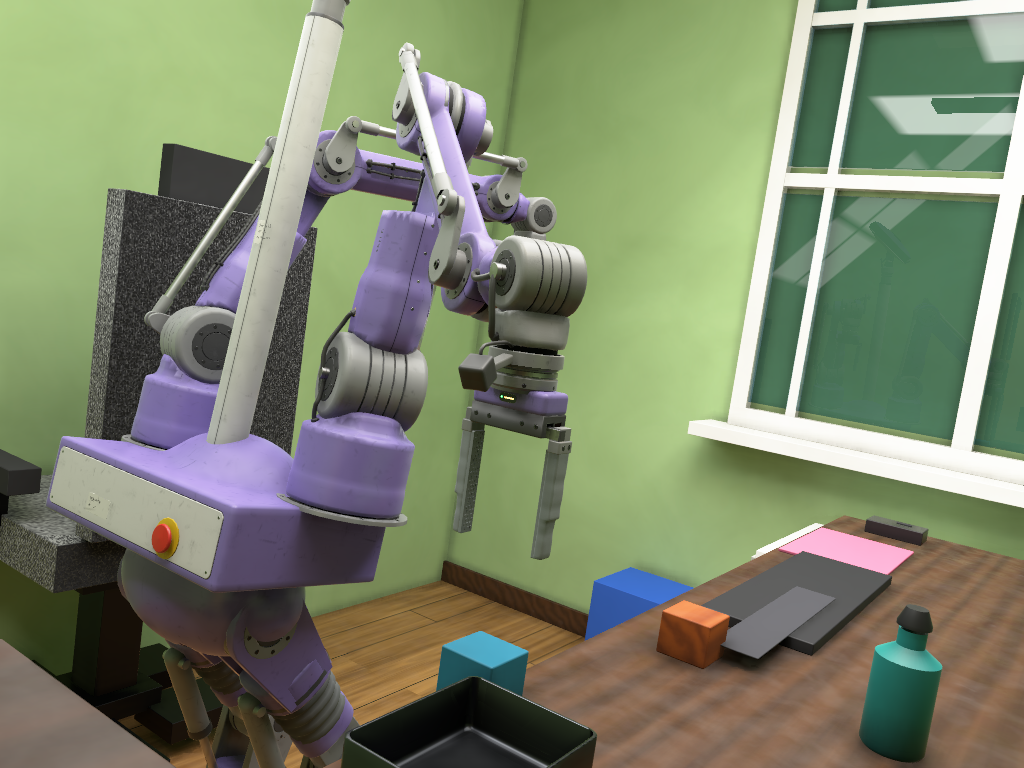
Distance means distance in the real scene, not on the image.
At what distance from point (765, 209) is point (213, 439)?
1965mm

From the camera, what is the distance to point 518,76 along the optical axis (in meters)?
3.157

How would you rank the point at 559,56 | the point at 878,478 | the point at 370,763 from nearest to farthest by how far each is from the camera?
the point at 370,763, the point at 878,478, the point at 559,56

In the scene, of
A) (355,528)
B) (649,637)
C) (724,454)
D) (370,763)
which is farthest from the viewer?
(724,454)

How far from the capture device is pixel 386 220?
1.048 meters

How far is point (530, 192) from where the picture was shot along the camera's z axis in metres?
3.124

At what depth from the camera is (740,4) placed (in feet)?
8.752

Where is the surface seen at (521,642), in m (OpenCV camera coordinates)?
(0.032, 0.867, 2.842)

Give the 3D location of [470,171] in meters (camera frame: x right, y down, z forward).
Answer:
(-0.150, -0.768, 3.064)

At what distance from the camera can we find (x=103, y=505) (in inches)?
41.91

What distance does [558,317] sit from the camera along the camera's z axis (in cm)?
76.6

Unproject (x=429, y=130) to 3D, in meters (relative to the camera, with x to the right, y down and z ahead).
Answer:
(-0.087, -0.269, 0.898)

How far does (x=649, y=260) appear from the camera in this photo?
2846 mm

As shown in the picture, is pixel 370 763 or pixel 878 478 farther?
pixel 878 478

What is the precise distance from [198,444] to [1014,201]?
6.925 ft

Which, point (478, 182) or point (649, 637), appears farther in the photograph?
point (478, 182)

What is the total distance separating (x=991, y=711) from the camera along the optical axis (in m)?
0.950

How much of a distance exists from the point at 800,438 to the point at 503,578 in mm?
1252

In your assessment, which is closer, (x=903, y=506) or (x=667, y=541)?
(x=903, y=506)

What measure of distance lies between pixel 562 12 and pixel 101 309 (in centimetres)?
214.6

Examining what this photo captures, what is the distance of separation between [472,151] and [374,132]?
13.32 inches

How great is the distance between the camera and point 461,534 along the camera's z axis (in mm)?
3306

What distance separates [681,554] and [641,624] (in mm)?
1774
